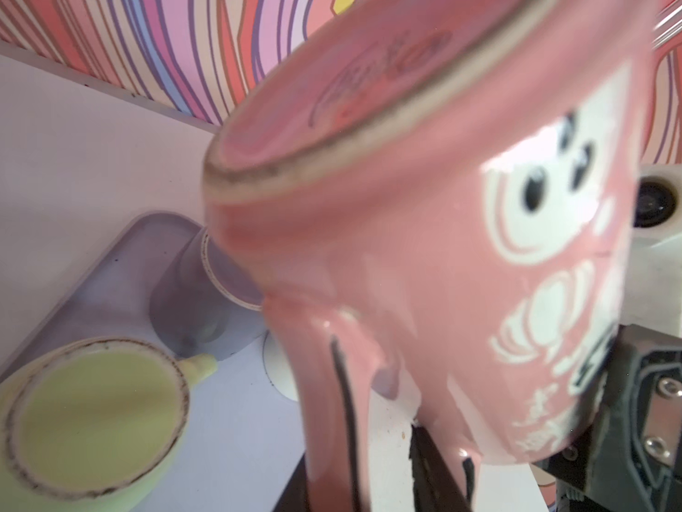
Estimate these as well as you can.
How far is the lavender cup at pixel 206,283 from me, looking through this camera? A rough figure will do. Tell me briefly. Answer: That's 195 mm.
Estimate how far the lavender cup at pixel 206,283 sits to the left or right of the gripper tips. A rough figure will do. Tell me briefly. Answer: 101 mm to the left.
